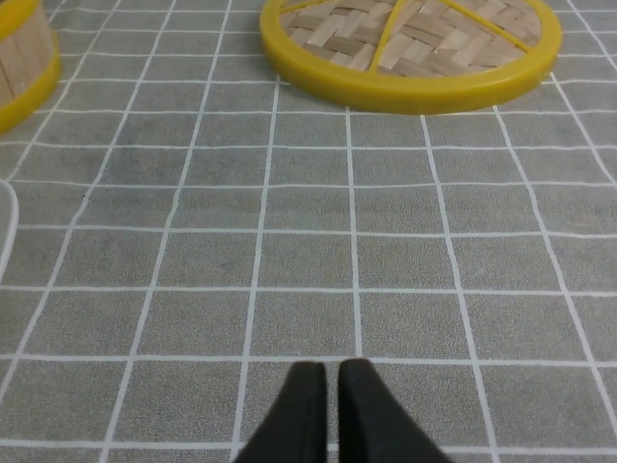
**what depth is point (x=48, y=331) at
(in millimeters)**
282 millimeters

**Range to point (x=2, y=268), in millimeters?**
280 millimeters

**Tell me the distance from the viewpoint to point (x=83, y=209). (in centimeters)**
34.6 centimeters

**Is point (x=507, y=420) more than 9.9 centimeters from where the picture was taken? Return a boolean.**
True

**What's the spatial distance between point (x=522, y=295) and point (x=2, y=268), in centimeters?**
23.7 centimeters

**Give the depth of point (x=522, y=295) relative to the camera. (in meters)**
0.296 meters

